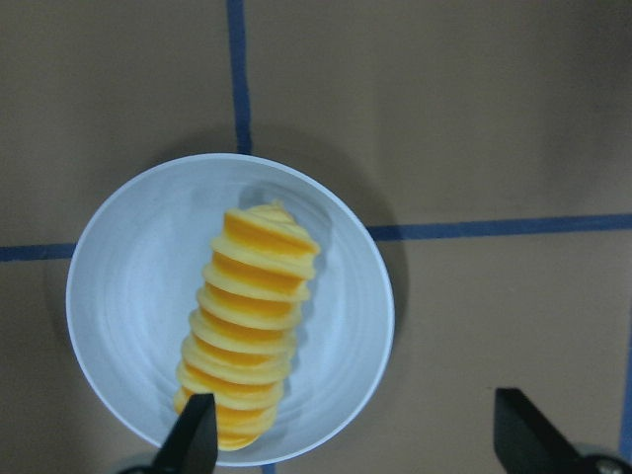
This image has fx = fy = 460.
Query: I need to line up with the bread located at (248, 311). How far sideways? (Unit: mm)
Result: Roughly 51 millimeters to the left for the bread located at (248, 311).
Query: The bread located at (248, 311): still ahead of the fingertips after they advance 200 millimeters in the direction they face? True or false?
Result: False
